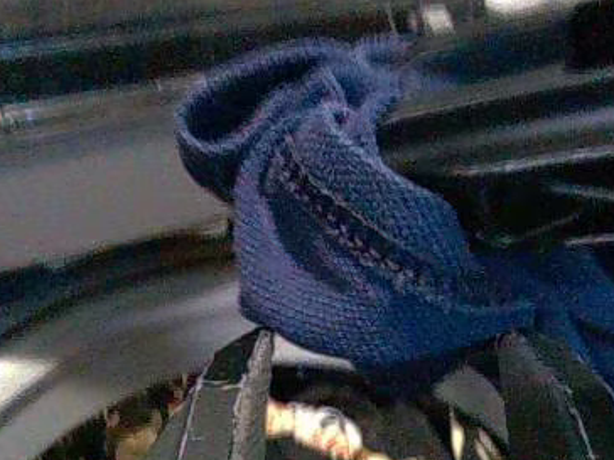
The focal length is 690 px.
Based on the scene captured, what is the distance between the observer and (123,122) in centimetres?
31.2

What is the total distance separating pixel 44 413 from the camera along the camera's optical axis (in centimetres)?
39.0

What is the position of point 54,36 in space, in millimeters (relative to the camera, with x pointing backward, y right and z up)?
(-305, -111, 85)

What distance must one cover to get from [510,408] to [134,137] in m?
0.25

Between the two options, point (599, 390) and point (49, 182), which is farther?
point (49, 182)

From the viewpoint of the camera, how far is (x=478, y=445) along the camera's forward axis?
44.0 centimetres

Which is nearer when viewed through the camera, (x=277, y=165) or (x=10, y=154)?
(x=277, y=165)

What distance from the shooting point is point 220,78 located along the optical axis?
0.14 m

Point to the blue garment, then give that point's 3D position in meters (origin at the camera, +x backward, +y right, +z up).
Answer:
(329, 233), at (-0.106, 0.004, -0.001)

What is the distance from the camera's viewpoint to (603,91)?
9.4 cm

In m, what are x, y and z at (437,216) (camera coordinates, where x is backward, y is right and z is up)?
(-0.098, 0.019, 0.002)

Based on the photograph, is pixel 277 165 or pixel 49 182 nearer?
pixel 277 165

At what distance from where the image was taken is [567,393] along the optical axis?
3.29 inches

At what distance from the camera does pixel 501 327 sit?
10.2 cm

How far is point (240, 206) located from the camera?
12.0cm

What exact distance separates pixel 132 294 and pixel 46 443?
0.342ft

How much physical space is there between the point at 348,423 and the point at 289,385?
0.05 meters

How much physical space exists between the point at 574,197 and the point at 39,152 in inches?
10.18
